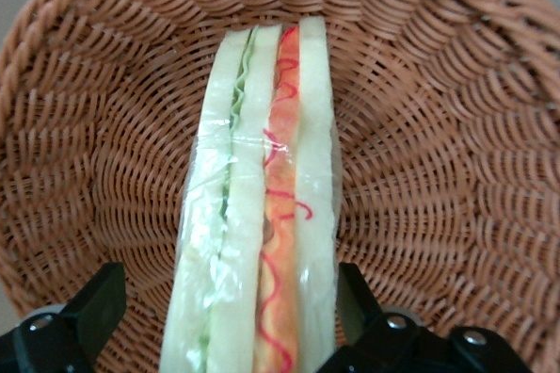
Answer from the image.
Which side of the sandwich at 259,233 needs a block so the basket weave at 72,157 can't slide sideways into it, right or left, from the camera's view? Left.
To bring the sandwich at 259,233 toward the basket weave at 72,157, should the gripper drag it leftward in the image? Yes.
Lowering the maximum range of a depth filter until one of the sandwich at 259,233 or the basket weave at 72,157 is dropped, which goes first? The basket weave.
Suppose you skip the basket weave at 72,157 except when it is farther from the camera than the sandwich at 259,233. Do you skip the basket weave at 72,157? No.
